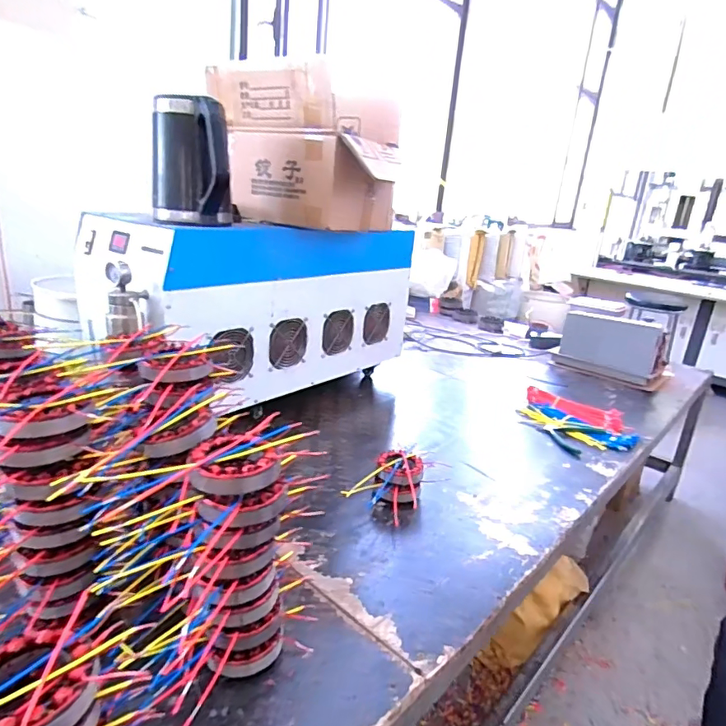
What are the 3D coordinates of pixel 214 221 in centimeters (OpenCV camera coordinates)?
(-28.0, -26.6, 94.5)

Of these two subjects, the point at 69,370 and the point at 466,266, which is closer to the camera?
the point at 69,370

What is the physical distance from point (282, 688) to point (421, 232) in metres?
2.369

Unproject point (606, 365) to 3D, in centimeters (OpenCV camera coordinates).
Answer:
(78.3, 0.7, 161.1)

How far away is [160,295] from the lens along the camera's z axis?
86.8 centimetres

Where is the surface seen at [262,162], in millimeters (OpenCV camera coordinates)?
(-212, -422, 1054)

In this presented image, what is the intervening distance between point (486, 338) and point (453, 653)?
4.812ft

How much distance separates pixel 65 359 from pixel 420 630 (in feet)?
1.815

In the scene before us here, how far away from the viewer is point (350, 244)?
1225 millimetres

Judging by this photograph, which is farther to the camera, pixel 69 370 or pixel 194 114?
pixel 194 114

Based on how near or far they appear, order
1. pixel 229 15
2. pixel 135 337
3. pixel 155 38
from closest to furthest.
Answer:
pixel 135 337
pixel 155 38
pixel 229 15

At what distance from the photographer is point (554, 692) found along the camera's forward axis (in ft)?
3.756

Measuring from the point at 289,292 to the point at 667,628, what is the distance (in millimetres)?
1315

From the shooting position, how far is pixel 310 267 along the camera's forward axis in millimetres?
1164

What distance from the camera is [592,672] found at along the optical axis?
1192 mm

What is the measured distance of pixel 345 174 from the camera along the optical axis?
996mm

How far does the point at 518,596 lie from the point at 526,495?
0.244 m

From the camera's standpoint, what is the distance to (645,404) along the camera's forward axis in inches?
61.56

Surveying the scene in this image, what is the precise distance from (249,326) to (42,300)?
2.125ft

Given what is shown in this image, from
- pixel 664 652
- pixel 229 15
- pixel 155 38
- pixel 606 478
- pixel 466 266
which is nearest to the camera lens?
pixel 606 478

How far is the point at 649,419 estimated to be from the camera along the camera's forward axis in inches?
59.79

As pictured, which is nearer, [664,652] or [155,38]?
[664,652]

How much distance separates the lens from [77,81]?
147.3 centimetres
